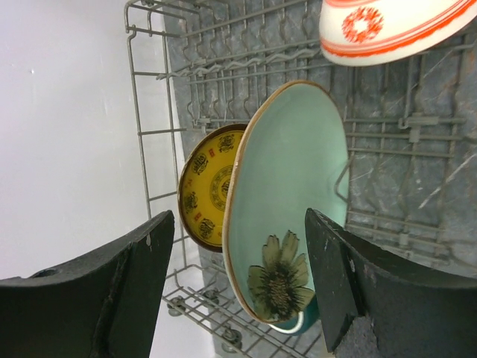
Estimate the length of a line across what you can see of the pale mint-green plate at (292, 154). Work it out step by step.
Physical span ≈ 18.6 cm
Edge pixels: (265, 322), (309, 82)
Apparent span = sqrt((309 - 265)^2 + (322 - 82)^2) = 244 px
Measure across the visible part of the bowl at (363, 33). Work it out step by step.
Physical span ≈ 8.7 cm
Edge pixels: (320, 33), (454, 33)
Apparent span = 454 - 320 = 134 px
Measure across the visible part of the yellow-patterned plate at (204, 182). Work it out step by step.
Physical span ≈ 12.4 cm
Edge pixels: (195, 241), (217, 129)
Apparent span = sqrt((217 - 195)^2 + (241 - 129)^2) = 114 px
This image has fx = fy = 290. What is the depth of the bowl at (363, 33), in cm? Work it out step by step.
Distance from the camera = focal length * physical span / apparent span = 290 * 8.7 / 134 = 18.8 cm
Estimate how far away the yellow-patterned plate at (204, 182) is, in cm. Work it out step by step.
Distance from the camera = focal length * physical span / apparent span = 290 * 12.4 / 114 = 31.5 cm
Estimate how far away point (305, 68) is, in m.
0.326
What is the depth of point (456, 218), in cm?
26.2
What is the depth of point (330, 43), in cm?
21.7
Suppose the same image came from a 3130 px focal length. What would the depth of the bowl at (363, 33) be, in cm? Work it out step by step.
Distance from the camera = focal length * physical span / apparent span = 3130 * 8.7 / 134 = 203.2 cm
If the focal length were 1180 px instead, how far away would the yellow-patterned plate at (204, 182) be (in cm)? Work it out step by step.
Distance from the camera = focal length * physical span / apparent span = 1180 * 12.4 / 114 = 128.4 cm
